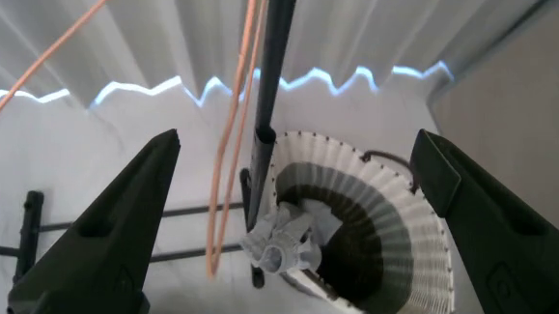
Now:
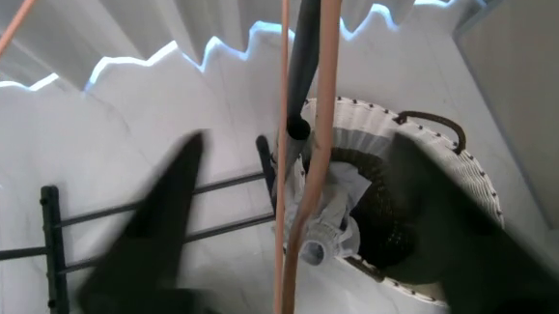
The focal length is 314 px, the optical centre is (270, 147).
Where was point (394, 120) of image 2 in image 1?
[360, 158]
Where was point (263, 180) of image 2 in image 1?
[241, 209]
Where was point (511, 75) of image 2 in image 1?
[474, 140]
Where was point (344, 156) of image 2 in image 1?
[319, 194]
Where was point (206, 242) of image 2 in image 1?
[178, 264]
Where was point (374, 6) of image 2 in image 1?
[358, 68]
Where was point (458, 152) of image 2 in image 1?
[413, 191]
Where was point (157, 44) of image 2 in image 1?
[163, 77]
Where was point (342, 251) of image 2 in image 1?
[300, 262]
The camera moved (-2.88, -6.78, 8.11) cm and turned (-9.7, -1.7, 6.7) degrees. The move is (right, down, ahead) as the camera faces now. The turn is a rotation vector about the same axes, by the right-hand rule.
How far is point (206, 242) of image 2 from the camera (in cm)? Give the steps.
Same point in image 1: (178, 264)
Lens distortion: small
Without the rotation = (178, 264) rotated by (9.7, 1.7, -6.7) degrees = (203, 215)
Shift in y = 215 - 242 = -27 px
Pixels from centre = 215 - 147 = 68 px
Depth = (focal length * move down - pixels from centre * move ahead) / shift = (314 * (-6.78) - 68 * 8.11) / (-27) = (-2128.92 - 551.48) / (-27) = -2680.4 / (-27) = 99.3 cm
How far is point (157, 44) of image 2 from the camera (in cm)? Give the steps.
Same point in image 1: (163, 77)
Lens distortion: small
Without the rotation = (163, 77) rotated by (9.7, 1.7, -6.7) degrees = (157, 33)
Shift in y = 33 - 44 = -11 px
Pixels from centre = 33 - 147 = -114 px
Depth = (focal length * move down - pixels from centre * move ahead) / shift = (314 * (-6.78) - (-114) * 8.11) / (-11) = (-2128.92 - (-924.54)) / (-11) = -1204.38 / (-11) = 109.5 cm
